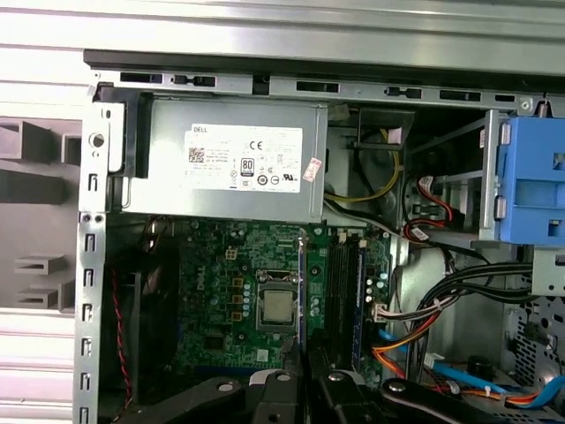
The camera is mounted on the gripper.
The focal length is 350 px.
Query: Let me know the length of the power supply. Measure in m. Number only.
Result: 0.114
Query: Could you tell me whether the power supply would fit into a gap 0.1 metres wide? Yes or no?
Result: yes
Query: Can you tell how far the power supply is from the camera (m)? Number only.
Result: 0.231
